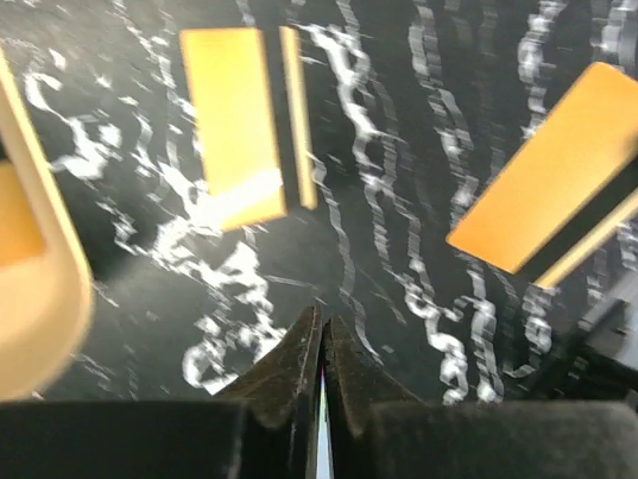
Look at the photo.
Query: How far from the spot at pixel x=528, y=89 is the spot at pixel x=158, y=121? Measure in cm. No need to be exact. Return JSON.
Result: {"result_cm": 26}
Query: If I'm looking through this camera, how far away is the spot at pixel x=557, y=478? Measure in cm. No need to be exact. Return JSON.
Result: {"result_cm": 3}
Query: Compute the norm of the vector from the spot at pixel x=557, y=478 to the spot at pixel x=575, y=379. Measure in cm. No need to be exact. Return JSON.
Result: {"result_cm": 48}
